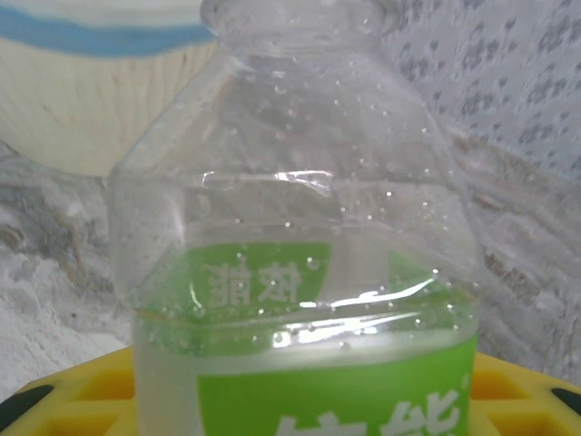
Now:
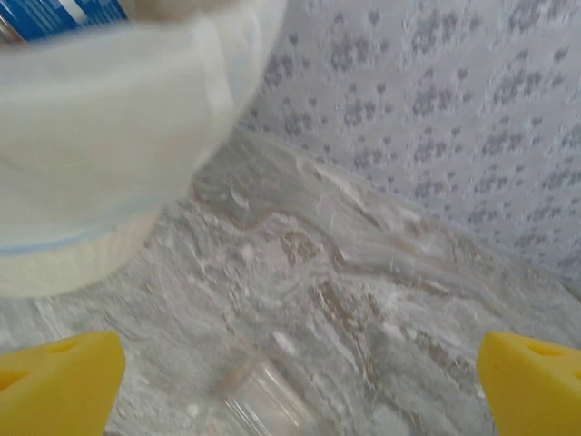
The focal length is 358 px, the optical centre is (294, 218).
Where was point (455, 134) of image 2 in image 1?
[508, 29]
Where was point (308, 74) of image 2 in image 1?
out of view
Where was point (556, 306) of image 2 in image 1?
out of view
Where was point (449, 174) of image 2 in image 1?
[501, 82]
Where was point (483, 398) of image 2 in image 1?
[542, 309]
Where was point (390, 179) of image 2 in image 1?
[436, 95]
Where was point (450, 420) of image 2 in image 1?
[508, 326]
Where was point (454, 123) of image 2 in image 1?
[508, 14]
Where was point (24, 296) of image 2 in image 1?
[92, 174]
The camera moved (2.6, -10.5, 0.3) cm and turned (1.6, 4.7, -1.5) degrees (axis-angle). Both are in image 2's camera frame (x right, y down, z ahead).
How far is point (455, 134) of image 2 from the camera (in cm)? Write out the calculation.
Same point in image 1: (508, 29)
Lens distortion: small
Without the rotation = (508, 29) rotated by (-1.6, -4.7, 1.5) degrees = (472, 54)
Shift in y = 54 − 134 = -80 px
Pixels from centre = 54 − 218 = -164 px
Depth = (focal length × move down − pixels from centre × move ahead) / shift = (358 × (-10.5) − (-164) × 0.3) / (-80) = (-3759 − (-49.2)) / (-80) = -3709.8 / (-80) = 46.4 cm
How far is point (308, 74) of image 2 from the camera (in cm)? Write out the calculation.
Same point in image 1: out of view, so can't triangulate
Estimated depth ≈ 42.1 cm
